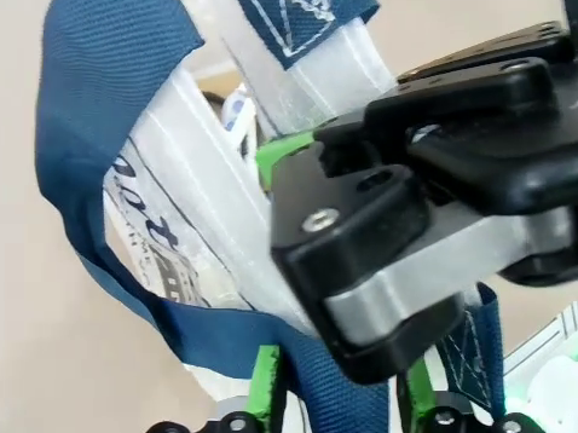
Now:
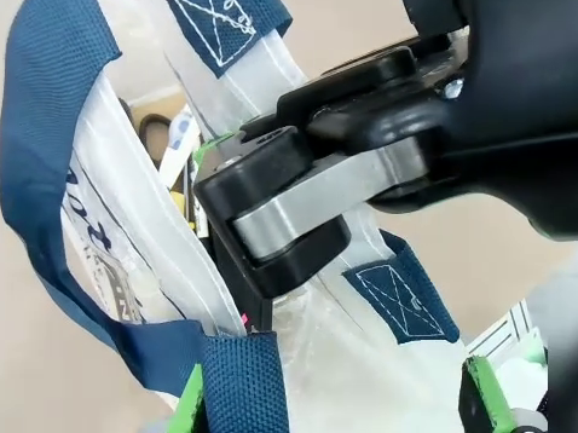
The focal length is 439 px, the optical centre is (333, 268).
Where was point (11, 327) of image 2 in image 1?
[50, 307]
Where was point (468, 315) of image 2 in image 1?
[521, 313]
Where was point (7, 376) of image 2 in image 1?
[44, 357]
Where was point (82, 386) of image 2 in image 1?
[122, 369]
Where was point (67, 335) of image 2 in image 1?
[107, 318]
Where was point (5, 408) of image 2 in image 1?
[40, 388]
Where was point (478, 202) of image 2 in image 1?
hidden
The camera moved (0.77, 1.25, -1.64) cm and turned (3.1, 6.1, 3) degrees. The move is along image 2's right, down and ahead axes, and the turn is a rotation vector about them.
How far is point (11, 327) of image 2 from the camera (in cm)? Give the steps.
Same point in image 1: (50, 307)
Lens distortion: too large to triangulate
Depth by eye ≈ 30.6 cm
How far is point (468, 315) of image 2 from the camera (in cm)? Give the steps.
Same point in image 1: (521, 313)
Lens distortion: too large to triangulate
Depth by eye ≈ 52.1 cm
